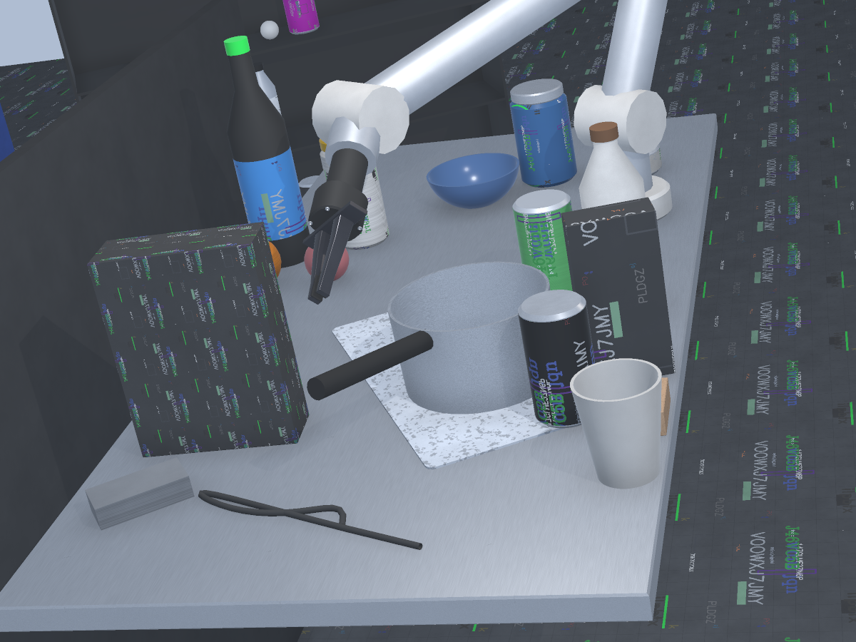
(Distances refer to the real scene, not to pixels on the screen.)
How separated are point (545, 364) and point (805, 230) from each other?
226.0 centimetres

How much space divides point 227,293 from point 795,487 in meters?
1.40

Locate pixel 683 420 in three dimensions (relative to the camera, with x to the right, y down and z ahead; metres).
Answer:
(0.478, 0.186, 2.869)

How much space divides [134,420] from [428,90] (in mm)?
532

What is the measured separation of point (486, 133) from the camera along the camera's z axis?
3593 millimetres

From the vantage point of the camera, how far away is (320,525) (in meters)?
1.41

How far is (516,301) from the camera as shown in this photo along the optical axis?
5.466 feet

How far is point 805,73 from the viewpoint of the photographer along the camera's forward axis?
465.8cm

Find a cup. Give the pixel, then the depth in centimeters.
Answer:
(621, 421), 134.1 centimeters

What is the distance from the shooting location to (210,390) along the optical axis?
61.25 inches

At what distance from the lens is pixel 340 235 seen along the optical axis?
1.68 m

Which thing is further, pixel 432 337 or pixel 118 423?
pixel 118 423

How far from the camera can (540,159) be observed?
210.8 cm

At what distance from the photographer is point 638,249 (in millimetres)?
1502

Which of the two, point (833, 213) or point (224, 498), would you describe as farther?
point (833, 213)

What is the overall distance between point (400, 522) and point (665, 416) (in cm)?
27.3

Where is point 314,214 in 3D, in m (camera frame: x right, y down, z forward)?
(-0.125, -0.118, 1.700)

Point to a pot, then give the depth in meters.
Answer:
[454,356], 1.530 meters
